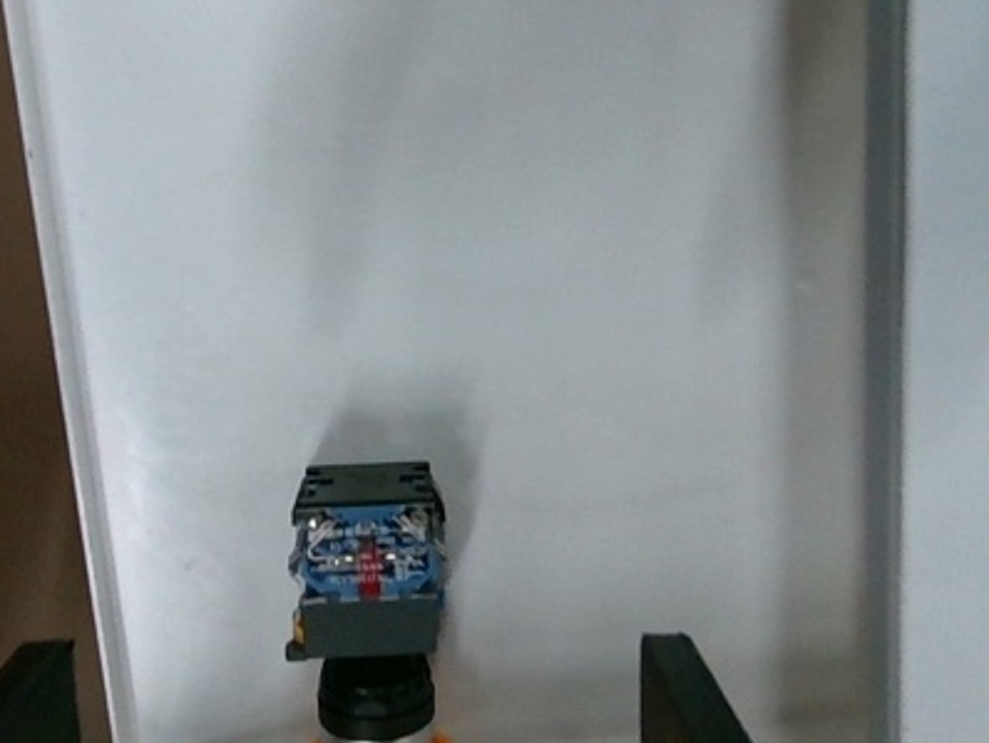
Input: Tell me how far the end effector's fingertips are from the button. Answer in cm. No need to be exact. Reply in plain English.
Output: The button sits 6 cm from the gripper's fingertips.
